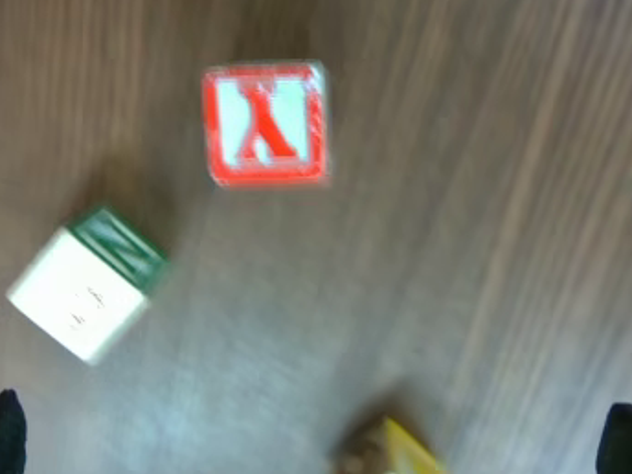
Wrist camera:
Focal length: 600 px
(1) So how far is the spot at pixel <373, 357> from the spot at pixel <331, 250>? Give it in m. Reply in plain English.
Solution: From the spot at pixel <373, 357> to the spot at pixel <331, 250> it is 0.042 m.
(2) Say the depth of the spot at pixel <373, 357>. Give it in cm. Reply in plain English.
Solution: In this image, the depth of the spot at pixel <373, 357> is roughly 20.7 cm.
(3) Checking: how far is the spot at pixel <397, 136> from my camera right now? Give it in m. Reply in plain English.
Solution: The camera sees the spot at pixel <397, 136> at a depth of 0.182 m.
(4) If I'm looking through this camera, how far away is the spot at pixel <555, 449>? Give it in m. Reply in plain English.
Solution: The z-distance from the camera to the spot at pixel <555, 449> is 0.215 m.
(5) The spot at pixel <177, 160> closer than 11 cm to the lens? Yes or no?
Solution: no
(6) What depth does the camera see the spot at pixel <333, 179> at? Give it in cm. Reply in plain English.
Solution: The camera is separated from the spot at pixel <333, 179> by 18.7 cm.
